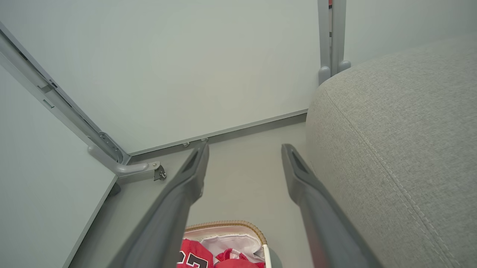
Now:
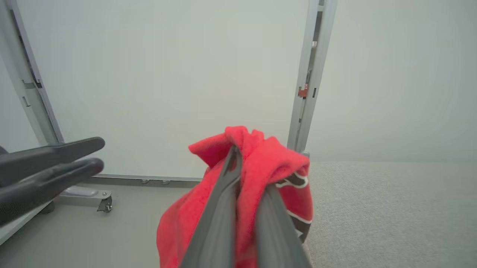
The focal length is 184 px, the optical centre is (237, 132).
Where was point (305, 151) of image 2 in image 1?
[344, 61]
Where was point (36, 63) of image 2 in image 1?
[39, 64]
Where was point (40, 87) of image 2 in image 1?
[55, 86]
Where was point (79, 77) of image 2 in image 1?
[82, 62]
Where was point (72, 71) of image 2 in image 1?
[73, 58]
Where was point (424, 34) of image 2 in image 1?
out of view
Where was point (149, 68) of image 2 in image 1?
[139, 23]
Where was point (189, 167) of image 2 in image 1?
[220, 119]
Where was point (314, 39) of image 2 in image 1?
out of view
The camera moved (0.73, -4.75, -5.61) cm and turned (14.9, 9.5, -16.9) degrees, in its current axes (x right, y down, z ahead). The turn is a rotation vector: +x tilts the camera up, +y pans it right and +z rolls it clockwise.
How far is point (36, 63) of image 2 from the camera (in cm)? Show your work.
Same point in image 1: (39, 64)
Lens distortion: too large to triangulate
Depth ≈ 59.5 cm
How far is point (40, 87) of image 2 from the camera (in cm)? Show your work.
Same point in image 1: (55, 86)
Lens distortion: too large to triangulate
Depth ≈ 62.5 cm
